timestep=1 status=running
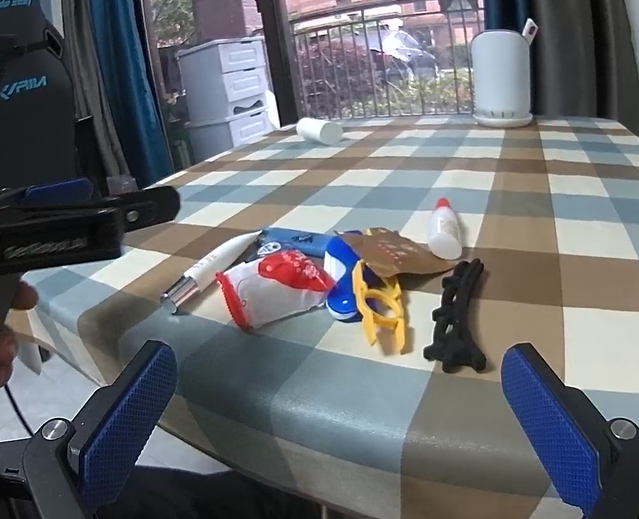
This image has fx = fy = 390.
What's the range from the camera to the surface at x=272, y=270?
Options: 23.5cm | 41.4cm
23.5cm
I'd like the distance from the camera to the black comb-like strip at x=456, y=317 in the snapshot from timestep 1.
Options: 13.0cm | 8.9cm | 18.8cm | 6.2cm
18.8cm
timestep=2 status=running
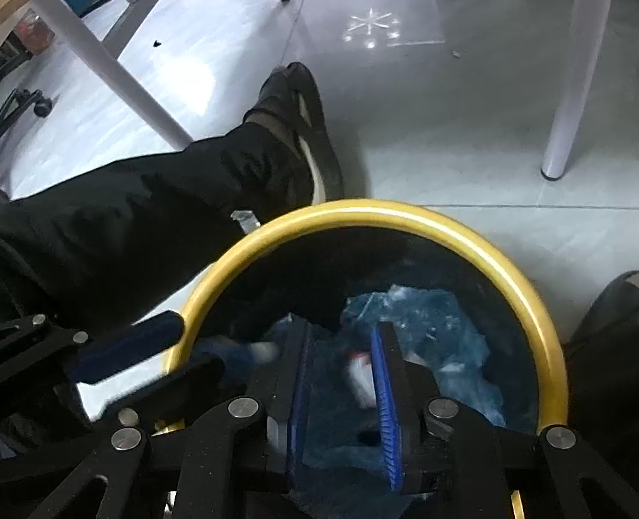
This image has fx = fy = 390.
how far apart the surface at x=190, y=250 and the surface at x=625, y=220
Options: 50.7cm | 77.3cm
50.7cm
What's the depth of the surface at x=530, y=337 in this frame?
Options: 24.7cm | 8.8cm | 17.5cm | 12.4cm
17.5cm
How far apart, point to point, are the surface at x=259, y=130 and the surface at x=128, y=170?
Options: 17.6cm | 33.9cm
17.6cm
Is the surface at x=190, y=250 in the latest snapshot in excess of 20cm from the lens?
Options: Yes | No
Yes
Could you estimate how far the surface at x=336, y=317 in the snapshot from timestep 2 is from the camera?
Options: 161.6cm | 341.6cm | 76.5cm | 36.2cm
36.2cm
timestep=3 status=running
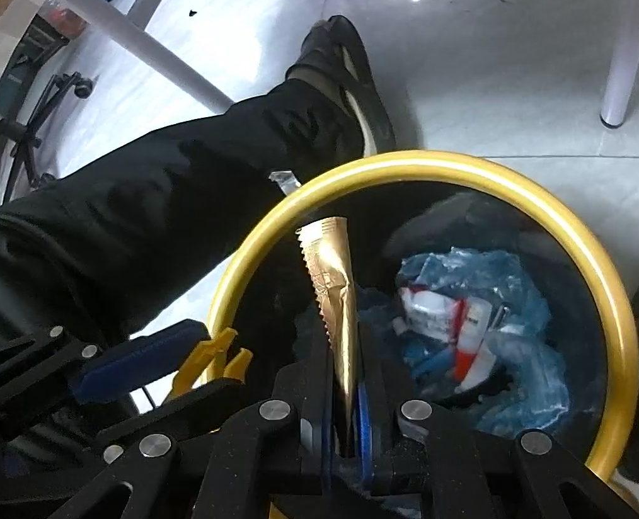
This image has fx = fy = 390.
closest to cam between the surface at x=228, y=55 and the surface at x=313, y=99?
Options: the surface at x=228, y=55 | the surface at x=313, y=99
the surface at x=313, y=99
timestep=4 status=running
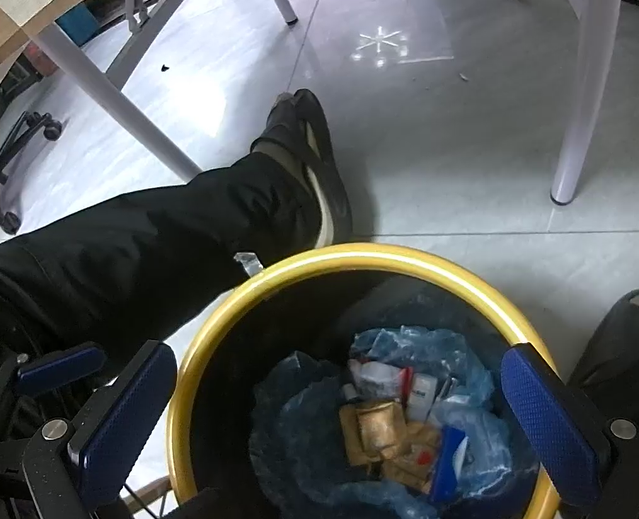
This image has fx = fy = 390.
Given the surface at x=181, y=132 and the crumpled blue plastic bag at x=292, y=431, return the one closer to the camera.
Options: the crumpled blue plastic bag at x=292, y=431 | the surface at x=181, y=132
the crumpled blue plastic bag at x=292, y=431
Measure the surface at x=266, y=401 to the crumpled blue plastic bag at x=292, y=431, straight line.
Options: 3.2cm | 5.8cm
3.2cm
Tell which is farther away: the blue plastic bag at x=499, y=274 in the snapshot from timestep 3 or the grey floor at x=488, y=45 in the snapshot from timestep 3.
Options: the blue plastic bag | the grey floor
the grey floor
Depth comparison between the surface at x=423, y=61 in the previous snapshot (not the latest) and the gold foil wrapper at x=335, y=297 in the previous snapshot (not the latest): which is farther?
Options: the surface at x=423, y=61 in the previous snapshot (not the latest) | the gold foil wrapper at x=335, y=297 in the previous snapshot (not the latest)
the surface at x=423, y=61 in the previous snapshot (not the latest)
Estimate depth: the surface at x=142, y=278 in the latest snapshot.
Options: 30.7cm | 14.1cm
30.7cm
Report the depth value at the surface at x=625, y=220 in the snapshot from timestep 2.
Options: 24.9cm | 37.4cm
37.4cm
